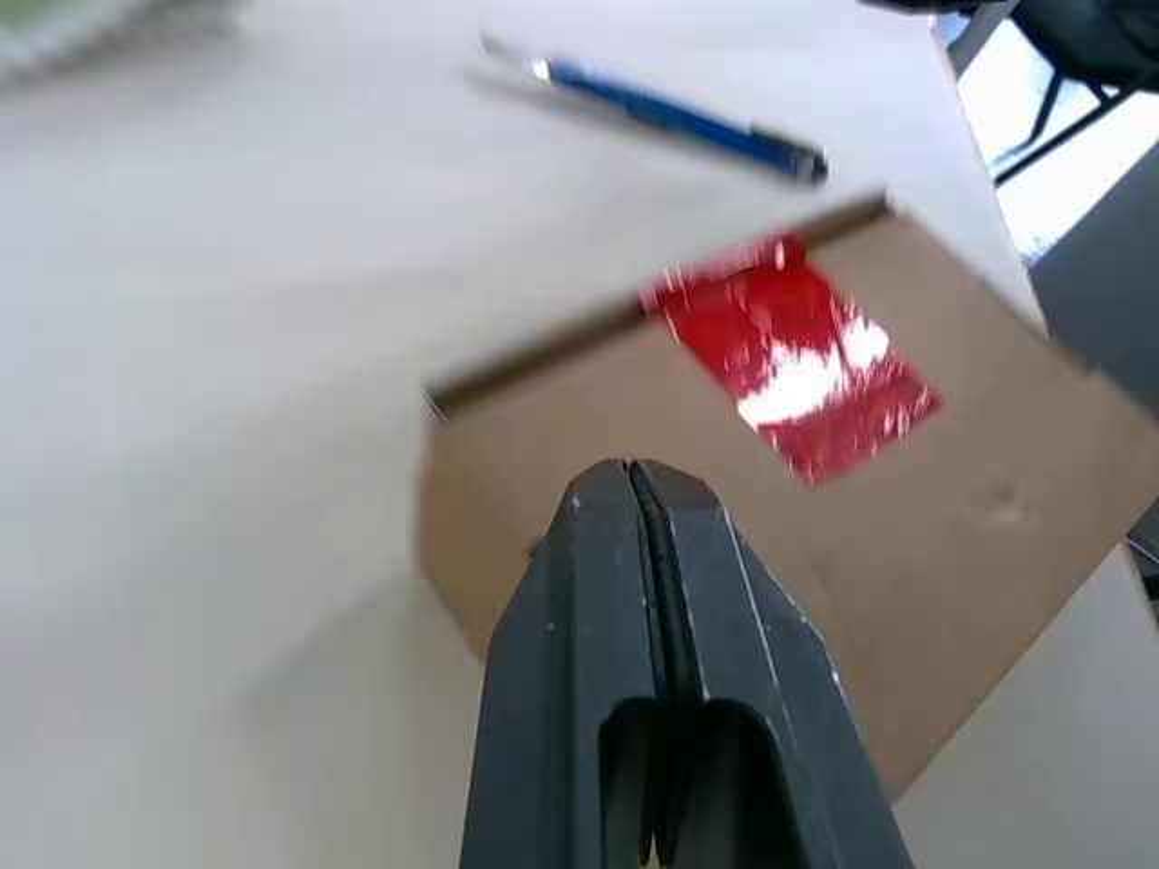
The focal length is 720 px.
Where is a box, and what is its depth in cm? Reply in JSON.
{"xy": [931, 560], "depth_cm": 12.4}
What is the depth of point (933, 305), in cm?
16.6
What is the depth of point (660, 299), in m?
0.143
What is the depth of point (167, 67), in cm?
21.9
